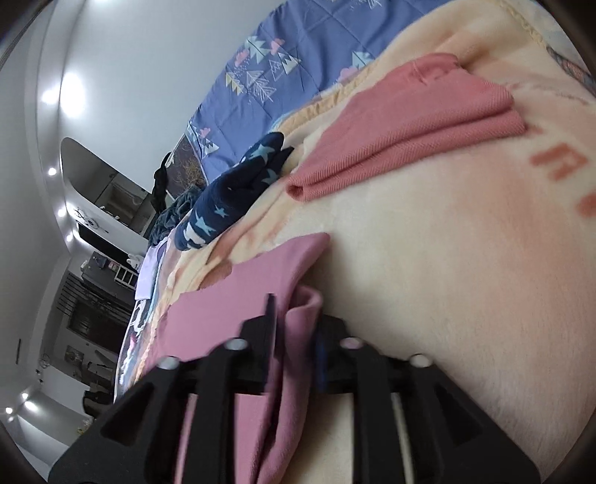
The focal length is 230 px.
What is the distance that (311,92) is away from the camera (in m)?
0.72

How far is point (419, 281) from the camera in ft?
0.28

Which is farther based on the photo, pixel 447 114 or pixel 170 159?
pixel 170 159

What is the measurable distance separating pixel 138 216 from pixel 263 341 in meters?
4.17

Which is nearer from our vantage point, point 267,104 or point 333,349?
point 333,349

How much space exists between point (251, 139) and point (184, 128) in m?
0.59

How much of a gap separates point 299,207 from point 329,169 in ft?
0.17

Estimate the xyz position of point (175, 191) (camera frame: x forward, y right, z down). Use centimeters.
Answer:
(136.7, -82.0, -33.2)

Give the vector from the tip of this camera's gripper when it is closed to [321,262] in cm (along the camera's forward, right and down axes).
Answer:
(1.2, 1.5, -2.3)

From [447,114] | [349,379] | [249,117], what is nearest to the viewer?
[349,379]

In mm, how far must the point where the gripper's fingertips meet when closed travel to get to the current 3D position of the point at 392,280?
57

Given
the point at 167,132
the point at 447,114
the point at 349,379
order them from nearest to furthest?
the point at 349,379, the point at 447,114, the point at 167,132

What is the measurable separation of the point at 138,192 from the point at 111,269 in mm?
1698

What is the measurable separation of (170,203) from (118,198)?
2757 mm

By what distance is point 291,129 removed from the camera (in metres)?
0.47

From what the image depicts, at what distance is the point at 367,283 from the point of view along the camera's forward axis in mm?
107

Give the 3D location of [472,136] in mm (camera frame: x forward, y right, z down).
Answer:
(85, 95, -56)

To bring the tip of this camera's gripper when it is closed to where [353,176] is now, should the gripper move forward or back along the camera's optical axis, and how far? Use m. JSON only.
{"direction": "forward", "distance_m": 0.022}

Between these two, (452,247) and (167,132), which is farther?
(167,132)

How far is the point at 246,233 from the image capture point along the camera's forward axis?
274mm

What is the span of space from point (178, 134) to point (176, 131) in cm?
2.1

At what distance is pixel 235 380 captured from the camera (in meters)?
0.06

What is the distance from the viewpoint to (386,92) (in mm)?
236

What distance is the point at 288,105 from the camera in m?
0.78

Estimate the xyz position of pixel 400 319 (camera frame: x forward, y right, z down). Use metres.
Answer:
(0.084, 0.044, 0.033)

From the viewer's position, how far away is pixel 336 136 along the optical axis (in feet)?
0.68

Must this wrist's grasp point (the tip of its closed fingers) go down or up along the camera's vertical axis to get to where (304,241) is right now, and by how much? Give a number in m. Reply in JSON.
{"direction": "up", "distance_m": 0.036}
